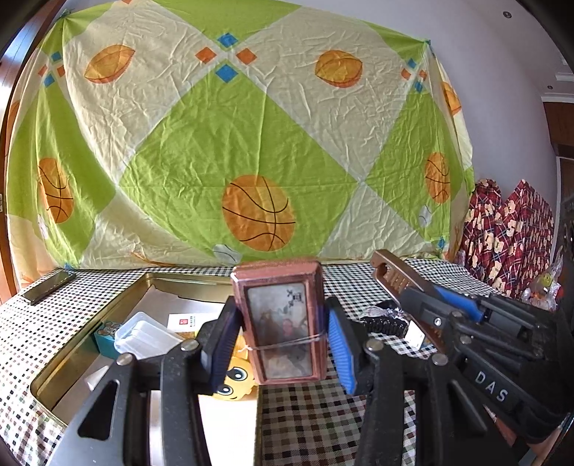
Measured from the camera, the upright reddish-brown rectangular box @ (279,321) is 102 mm away.
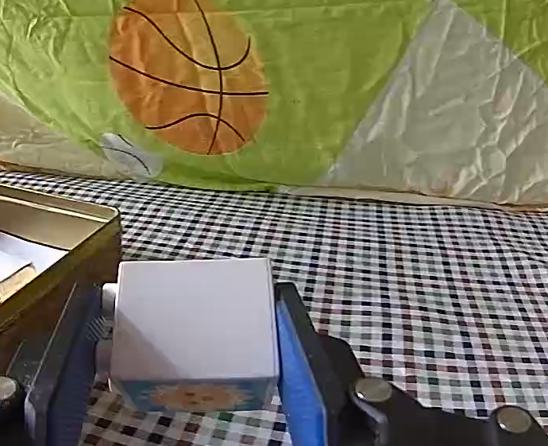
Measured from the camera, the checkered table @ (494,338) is 298 mm away.
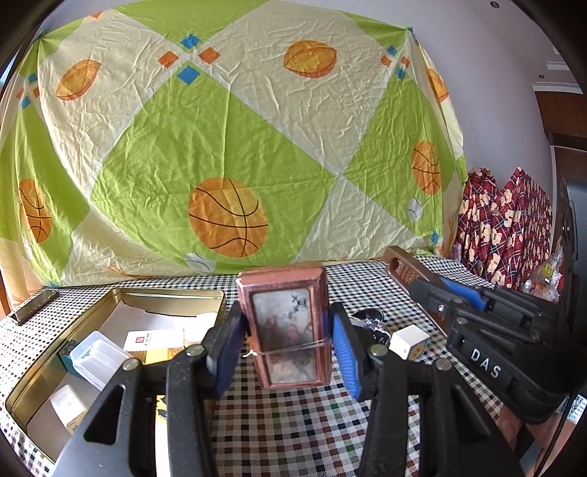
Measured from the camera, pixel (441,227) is 564 mm away.
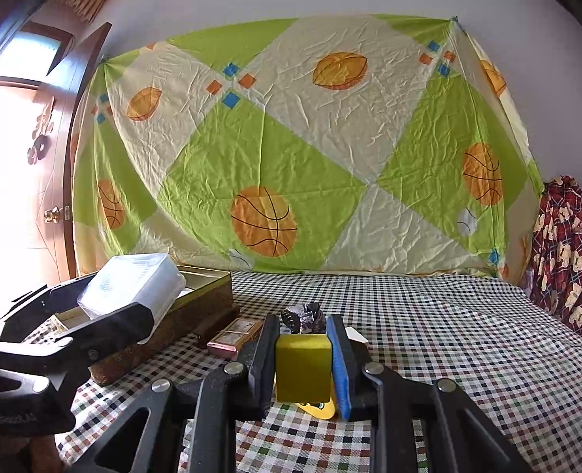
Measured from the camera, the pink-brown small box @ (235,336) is 254 mm away.
